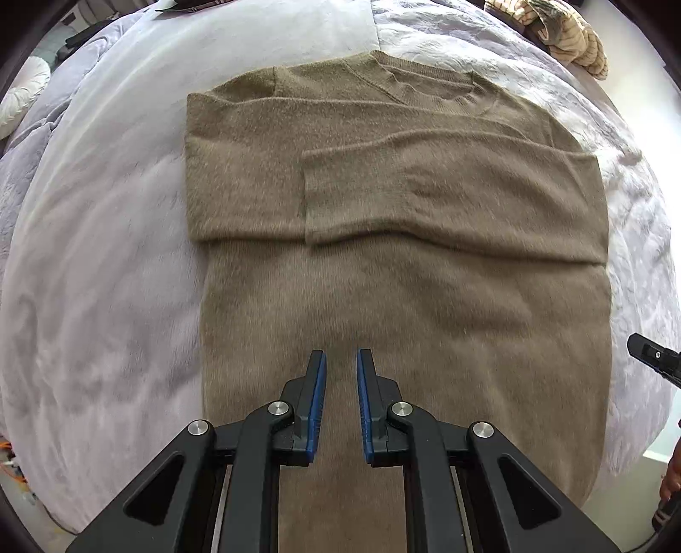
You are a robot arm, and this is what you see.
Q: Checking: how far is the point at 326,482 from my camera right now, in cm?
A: 15.2
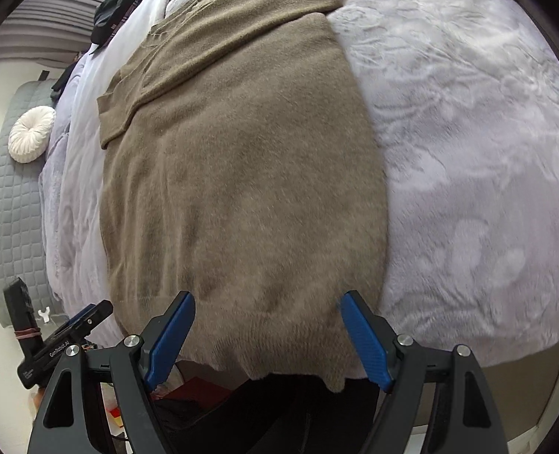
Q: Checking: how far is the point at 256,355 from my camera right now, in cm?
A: 14.9
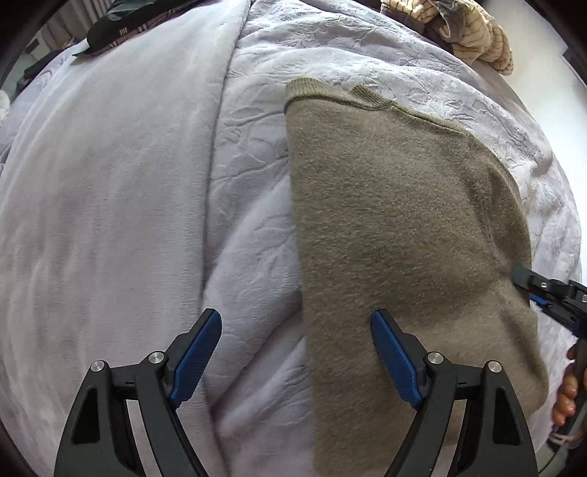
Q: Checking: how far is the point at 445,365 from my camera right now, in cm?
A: 6.4
